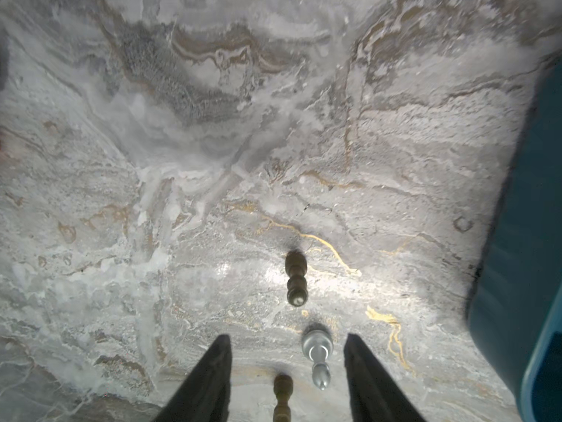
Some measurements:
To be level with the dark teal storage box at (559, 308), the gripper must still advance 1.1 inches.
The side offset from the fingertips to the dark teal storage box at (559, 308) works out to 5.3 inches right.
